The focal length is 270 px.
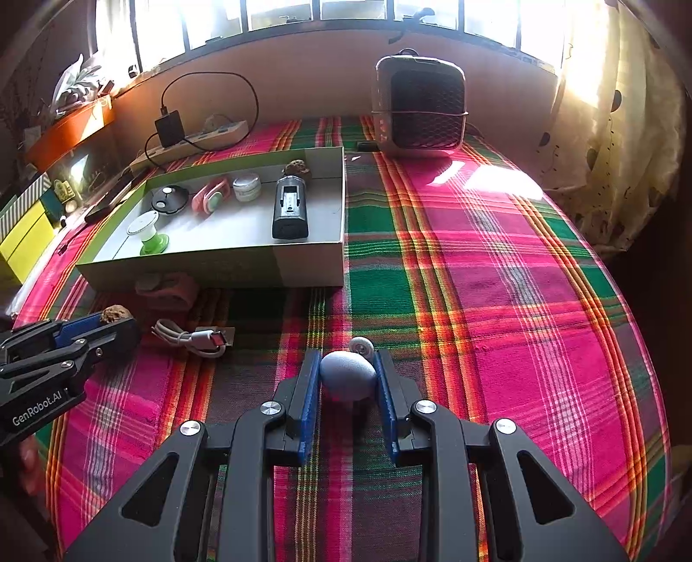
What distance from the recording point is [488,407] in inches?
4.36

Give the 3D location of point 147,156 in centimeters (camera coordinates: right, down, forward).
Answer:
(-37.1, -25.2, 35.3)

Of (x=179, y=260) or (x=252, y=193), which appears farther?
(x=252, y=193)

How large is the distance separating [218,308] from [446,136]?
0.994 ft

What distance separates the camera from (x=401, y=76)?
212 mm

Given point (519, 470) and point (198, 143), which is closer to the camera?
point (519, 470)

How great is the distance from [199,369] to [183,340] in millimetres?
20

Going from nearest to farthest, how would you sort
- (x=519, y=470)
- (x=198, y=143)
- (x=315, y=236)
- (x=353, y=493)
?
(x=519, y=470) < (x=353, y=493) < (x=315, y=236) < (x=198, y=143)

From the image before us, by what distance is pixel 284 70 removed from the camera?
37.3 centimetres

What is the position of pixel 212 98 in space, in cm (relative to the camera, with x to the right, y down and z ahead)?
(-27.6, -40.1, 40.0)

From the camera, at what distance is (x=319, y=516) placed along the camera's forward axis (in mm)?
83

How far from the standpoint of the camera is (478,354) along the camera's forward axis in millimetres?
130

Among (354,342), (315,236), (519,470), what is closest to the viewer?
(519,470)

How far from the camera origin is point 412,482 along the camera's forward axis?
3.61 inches

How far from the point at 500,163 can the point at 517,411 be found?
0.35 metres

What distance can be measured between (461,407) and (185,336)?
154 millimetres

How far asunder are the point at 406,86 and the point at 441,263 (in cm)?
20.6

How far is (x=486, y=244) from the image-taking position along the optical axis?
187mm

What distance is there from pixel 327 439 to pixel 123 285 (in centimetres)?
19.5

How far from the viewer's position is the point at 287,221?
180 millimetres

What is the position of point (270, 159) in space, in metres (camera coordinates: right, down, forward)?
(-0.073, -0.130, 0.235)

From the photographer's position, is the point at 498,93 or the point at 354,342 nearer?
the point at 354,342

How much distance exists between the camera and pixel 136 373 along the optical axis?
0.12 m
